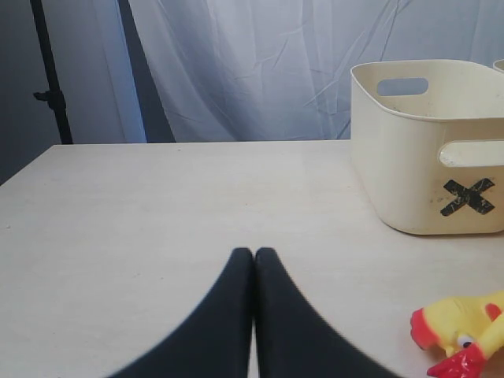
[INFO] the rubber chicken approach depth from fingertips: 131 millimeters
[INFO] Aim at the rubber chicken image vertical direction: Down
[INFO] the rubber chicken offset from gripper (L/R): Right: 155 millimeters
